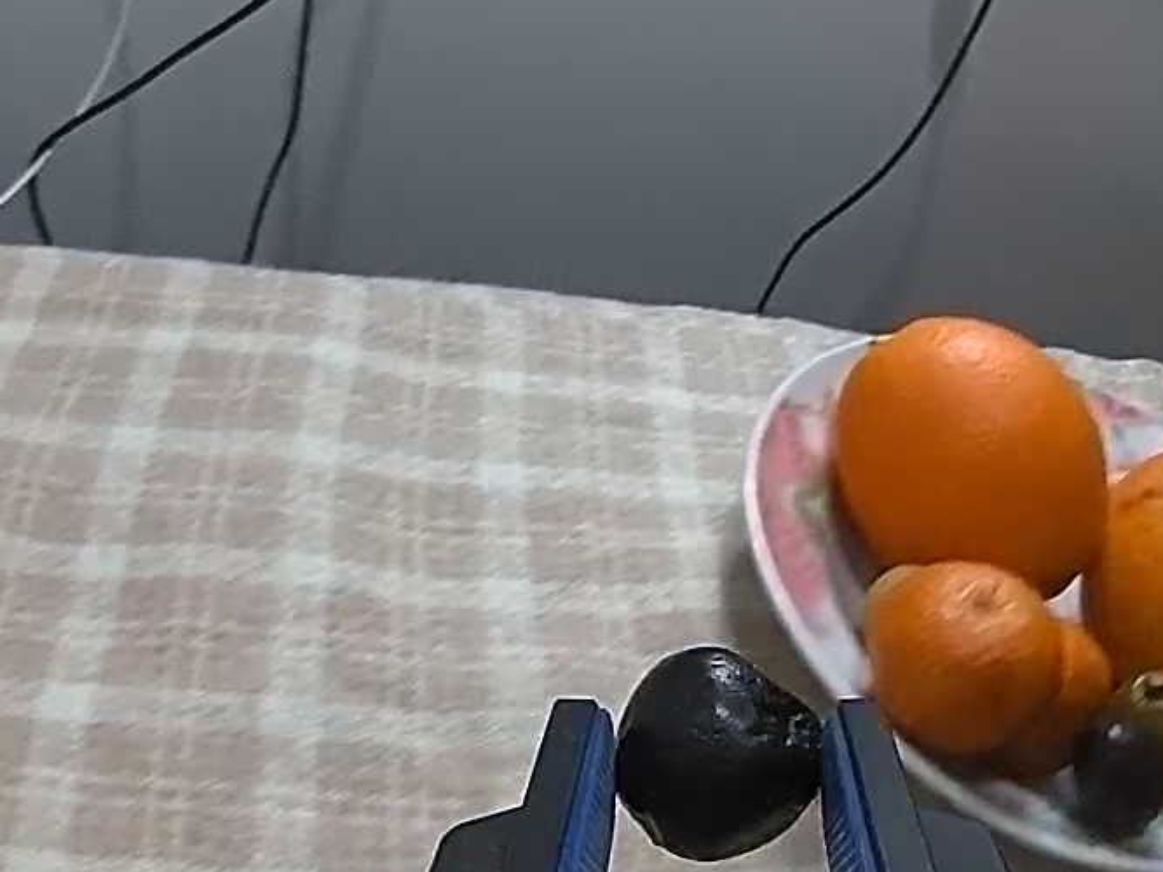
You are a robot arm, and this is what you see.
Question: Comparing closeness to the camera, which of these claims is accurate: the black avocado near (715,757) is nearer or the dark small fruit near (1123,773) is nearer?
a: the black avocado is nearer
b: the dark small fruit is nearer
Answer: a

Question: To slide the beige checked cloth near (39,553) away from the centre of the photo, which side of it should I push, right or left?
a: left
b: right
Answer: b

Question: If this photo were rotated 180 degrees, would the beige checked cloth near (39,553) end up right of centre?
a: yes
b: no
Answer: a

Question: False or true: from the camera, it is false that the dark small fruit near (1123,773) is left of the black avocado near (715,757)?
a: true
b: false
Answer: a

Question: Suppose the black avocado near (715,757) is pushed on its right side, camera view. Does it slide toward the dark small fruit near (1123,773)?
a: yes
b: no
Answer: b

